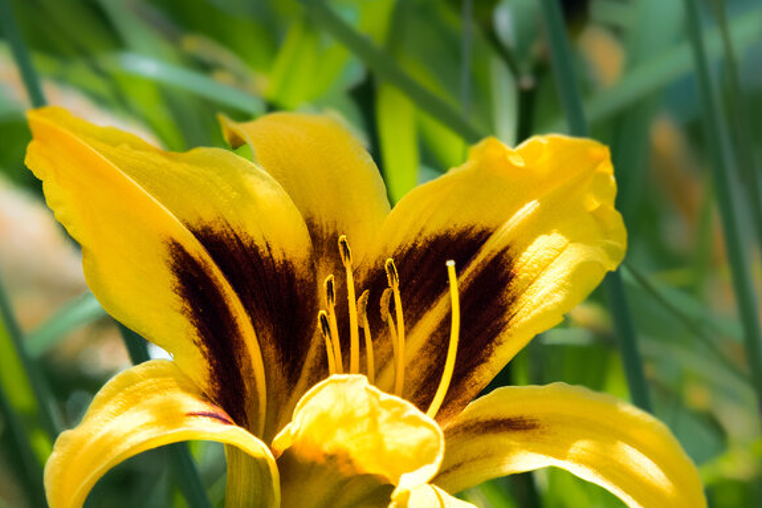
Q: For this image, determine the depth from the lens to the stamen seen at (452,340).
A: 26 centimeters
